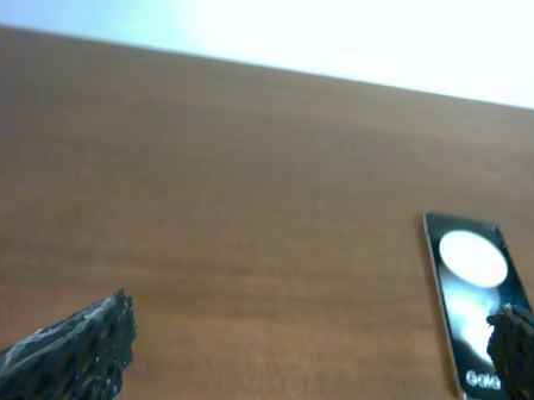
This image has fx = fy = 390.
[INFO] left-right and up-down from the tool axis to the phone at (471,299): Right by 112 mm / down by 128 mm
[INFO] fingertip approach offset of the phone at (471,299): 149 mm
